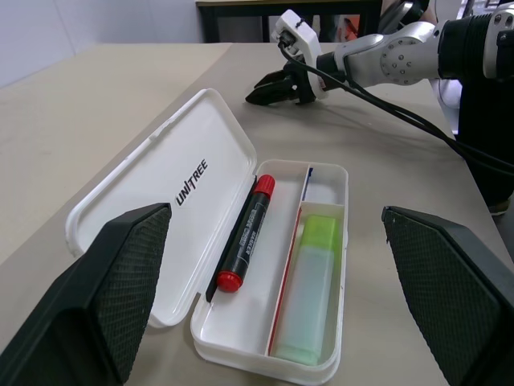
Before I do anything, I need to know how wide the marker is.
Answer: 15 millimetres
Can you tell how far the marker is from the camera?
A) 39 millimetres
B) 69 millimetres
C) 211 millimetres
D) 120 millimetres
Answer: C)
